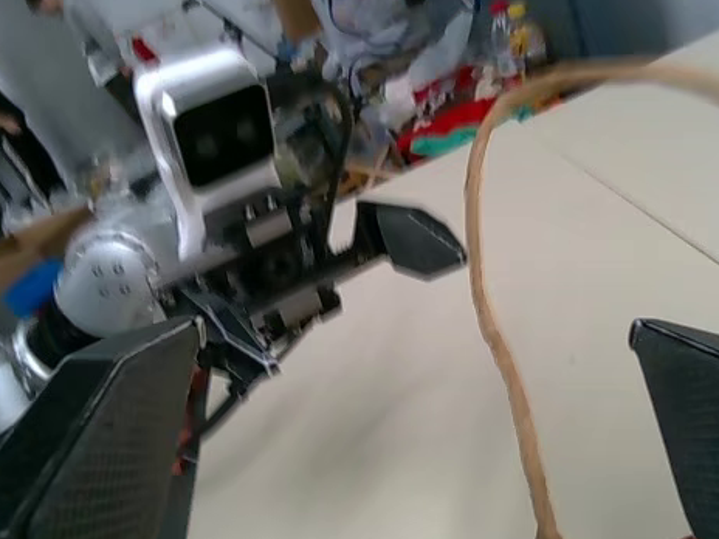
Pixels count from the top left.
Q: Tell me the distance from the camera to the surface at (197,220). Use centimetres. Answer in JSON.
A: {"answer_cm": 23.6}
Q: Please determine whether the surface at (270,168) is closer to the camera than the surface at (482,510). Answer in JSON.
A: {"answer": true}
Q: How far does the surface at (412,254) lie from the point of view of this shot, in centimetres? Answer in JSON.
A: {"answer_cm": 24.9}
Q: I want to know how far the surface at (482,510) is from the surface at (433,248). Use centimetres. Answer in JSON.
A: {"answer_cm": 15.0}
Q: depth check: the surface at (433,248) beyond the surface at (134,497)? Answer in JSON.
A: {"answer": true}
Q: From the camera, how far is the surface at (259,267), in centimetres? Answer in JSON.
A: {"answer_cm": 24.2}
